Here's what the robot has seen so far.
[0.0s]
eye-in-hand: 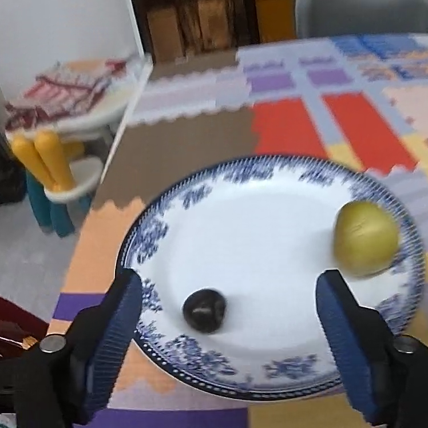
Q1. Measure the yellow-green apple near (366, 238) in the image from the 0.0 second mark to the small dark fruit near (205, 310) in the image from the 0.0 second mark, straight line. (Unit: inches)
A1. 4.1

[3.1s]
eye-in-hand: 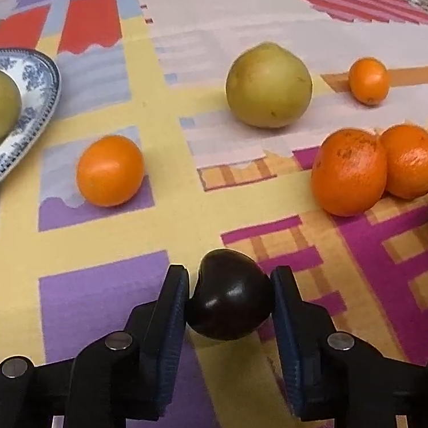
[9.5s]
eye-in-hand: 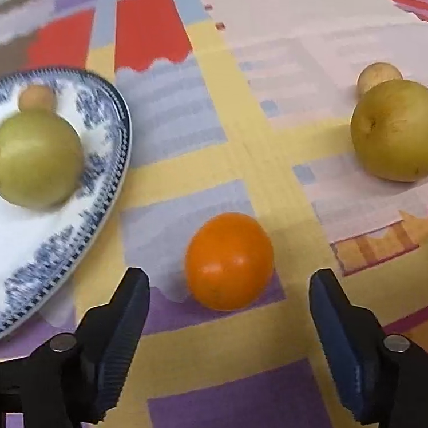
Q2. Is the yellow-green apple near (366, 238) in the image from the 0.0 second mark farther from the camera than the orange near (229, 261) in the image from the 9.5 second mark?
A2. yes

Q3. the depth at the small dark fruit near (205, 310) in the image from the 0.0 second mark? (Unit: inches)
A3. 7.8

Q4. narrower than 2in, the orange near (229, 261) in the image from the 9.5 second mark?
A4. yes

